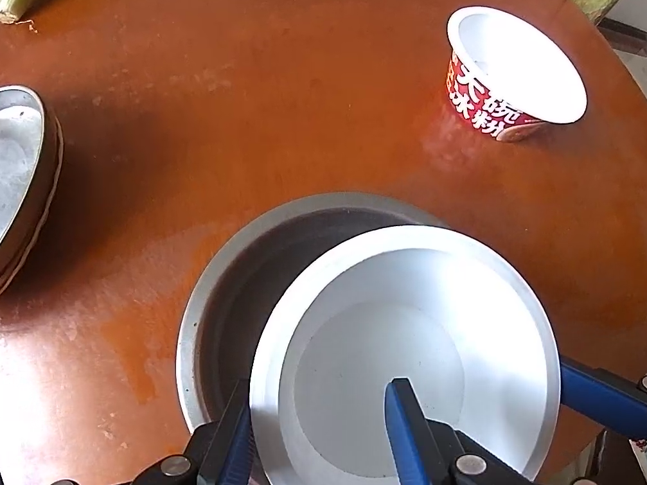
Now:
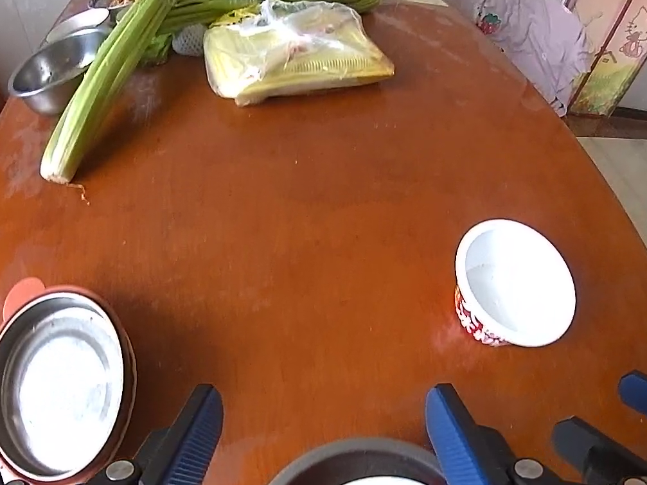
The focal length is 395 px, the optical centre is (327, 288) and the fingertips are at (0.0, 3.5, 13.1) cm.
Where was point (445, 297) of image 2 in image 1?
[434, 87]
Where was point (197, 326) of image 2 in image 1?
[142, 112]
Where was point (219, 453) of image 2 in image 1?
[158, 249]
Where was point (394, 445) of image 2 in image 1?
[380, 203]
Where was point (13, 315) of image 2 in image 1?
out of view
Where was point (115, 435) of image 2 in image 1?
[25, 222]
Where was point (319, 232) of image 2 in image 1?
[288, 22]
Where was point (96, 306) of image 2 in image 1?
[27, 98]
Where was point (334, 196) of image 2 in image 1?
out of view
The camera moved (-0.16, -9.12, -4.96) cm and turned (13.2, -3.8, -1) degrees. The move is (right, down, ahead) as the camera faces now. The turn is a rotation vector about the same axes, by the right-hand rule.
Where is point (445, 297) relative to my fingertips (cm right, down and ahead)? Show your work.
Match in image 1: (434, 87)
Lens distortion: too large to triangulate
Depth by eye ≈ 32.3 cm
Right of the camera ≈ 9.9 cm
Down from the camera ≈ 0.8 cm
From the fingertips = (right, down, depth) - fingertips = (9.9, 0.8, 32.3) - (0.0, 3.5, 13.1) = (9.9, -2.7, 19.2) cm
Would closing now pinch that exact spot? no
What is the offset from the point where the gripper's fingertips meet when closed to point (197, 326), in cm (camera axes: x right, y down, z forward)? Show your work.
Match in image 1: (142, 112)
Lens distortion: too large to triangulate
Depth by eye ≈ 29.4 cm
Right of the camera ≈ -10.1 cm
Down from the camera ≈ 2.9 cm
From the fingertips = (right, down, depth) - fingertips = (-10.1, 2.9, 29.4) - (0.0, 3.5, 13.1) = (-10.1, -0.6, 16.3) cm
Would closing now pinch that exact spot? no
